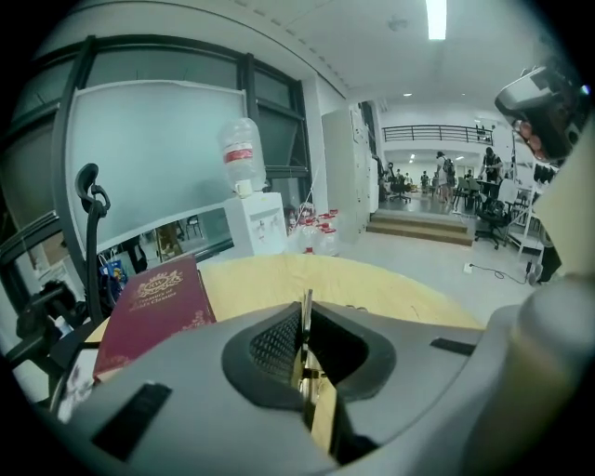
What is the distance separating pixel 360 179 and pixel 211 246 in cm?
193.3

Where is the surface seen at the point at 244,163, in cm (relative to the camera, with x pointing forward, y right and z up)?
(71.8, -31.3, 41.7)

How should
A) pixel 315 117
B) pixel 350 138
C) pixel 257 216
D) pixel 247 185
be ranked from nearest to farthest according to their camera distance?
1. pixel 247 185
2. pixel 257 216
3. pixel 350 138
4. pixel 315 117

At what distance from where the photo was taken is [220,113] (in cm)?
95.9

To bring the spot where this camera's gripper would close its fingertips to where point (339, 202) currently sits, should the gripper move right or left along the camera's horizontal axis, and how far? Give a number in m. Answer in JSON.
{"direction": "right", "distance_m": 0.534}

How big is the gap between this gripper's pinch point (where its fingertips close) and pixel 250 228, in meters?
0.73

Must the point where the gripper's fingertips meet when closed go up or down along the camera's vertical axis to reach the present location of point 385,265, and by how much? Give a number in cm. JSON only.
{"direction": "down", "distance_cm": 24.6}

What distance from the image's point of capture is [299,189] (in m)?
2.11

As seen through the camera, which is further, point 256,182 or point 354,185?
point 354,185

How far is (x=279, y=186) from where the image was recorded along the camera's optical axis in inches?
81.33

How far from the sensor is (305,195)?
2.09 meters

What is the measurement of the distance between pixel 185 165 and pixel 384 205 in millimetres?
3547

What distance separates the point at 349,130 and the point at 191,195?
1820 mm

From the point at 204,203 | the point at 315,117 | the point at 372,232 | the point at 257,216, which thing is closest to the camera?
the point at 257,216

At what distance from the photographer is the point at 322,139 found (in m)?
1.66

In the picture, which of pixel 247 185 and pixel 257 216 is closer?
pixel 247 185

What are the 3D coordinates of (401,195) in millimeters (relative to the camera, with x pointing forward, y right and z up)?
(3513, 2977, 1193)

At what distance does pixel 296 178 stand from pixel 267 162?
21.71 inches

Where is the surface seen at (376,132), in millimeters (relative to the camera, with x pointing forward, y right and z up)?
(5176, 3558, 4829)

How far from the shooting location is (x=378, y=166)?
356.1 centimetres

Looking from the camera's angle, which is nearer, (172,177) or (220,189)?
(172,177)

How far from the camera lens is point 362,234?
208.6cm

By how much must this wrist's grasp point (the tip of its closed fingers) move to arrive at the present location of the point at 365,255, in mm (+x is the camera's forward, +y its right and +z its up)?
(1427, 763, -165)

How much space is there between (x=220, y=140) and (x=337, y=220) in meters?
1.61

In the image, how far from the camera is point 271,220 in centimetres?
88.7

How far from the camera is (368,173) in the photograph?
1.99 meters

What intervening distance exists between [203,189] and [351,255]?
166.0 cm
